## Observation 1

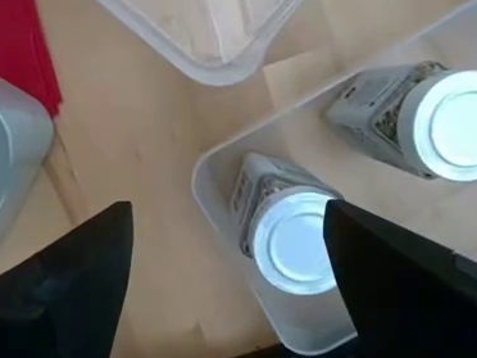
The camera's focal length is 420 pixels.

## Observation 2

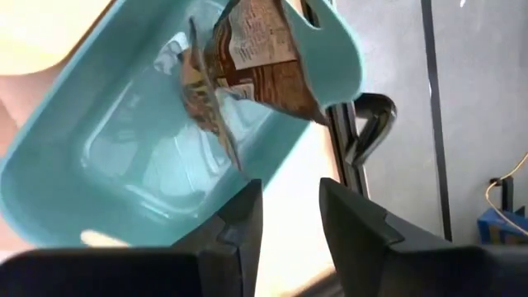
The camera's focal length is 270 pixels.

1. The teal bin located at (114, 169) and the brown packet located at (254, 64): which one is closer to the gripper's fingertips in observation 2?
brown packet
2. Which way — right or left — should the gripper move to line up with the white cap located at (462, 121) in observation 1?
right
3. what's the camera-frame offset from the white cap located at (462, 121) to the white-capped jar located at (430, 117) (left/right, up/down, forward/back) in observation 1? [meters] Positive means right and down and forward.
-0.012, -0.002, +0.001
